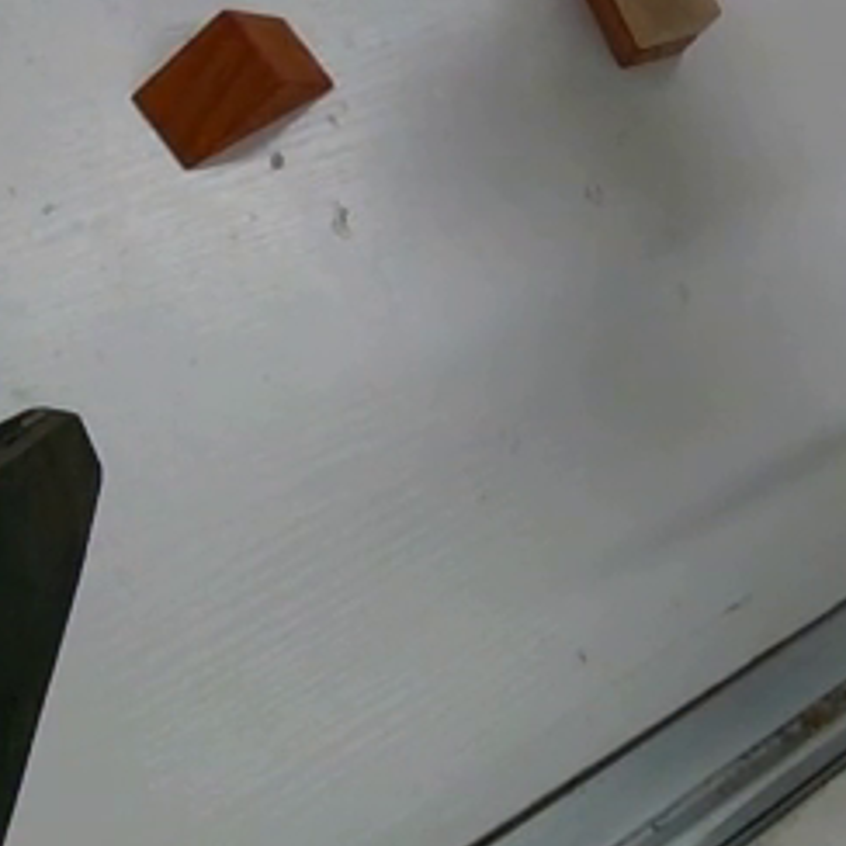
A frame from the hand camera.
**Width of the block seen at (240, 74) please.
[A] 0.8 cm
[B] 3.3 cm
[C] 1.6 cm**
B

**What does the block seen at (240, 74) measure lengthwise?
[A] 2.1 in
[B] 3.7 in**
A

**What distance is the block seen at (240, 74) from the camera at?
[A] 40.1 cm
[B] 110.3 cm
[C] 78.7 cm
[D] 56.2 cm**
A

